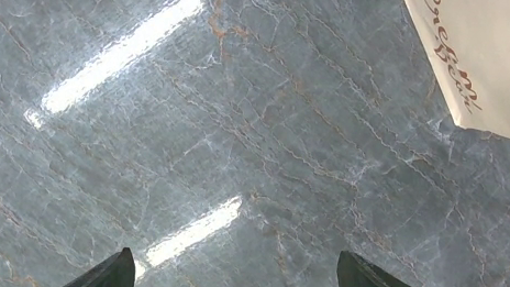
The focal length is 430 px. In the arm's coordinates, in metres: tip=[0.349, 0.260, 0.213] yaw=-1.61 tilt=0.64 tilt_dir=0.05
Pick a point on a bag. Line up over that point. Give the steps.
Bag: pixel (502, 9)
Going straight down, the gripper lands at: (254, 173)
Error right in the picture ≈ 0.115 m
Error up in the picture ≈ 0.095 m
Picture right, in the arm's axes = (cos(yaw), sin(yaw)) = (cos(-1.61), sin(-1.61)) = (-0.039, -0.999)
Picture up, in the arm's axes = (-sin(yaw), cos(yaw)) = (0.999, -0.039)
Move = error right * picture right + error up * picture up = 0.115 * (-0.039, -0.999) + 0.095 * (0.999, -0.039) = (0.090, -0.119) m
New position = tip + move = (0.349, 0.260) + (0.090, -0.119) = (0.439, 0.141) m
Length of the move = sqrt(0.090^2 + (-0.119)^2) = 0.149 m
Already lined up (within 0.02 m)? 0.149 >= 0.02, so no
